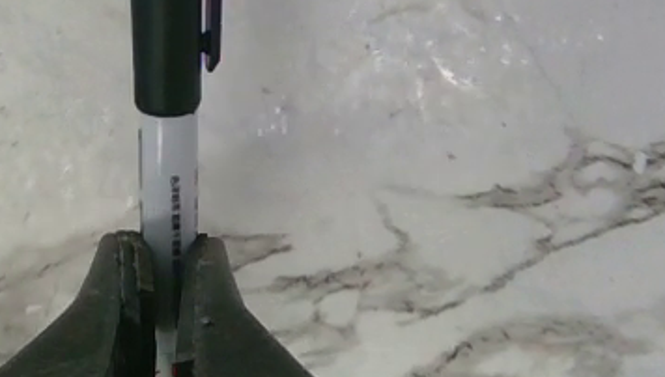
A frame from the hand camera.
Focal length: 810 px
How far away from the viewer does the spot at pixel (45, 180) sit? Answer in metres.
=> 0.174
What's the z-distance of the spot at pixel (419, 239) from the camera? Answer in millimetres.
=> 190
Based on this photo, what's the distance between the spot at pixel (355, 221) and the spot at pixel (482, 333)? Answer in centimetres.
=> 4.3
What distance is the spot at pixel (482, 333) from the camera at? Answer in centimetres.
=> 20.2
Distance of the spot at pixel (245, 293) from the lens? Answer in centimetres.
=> 19.1
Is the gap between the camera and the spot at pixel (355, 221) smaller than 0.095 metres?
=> No.
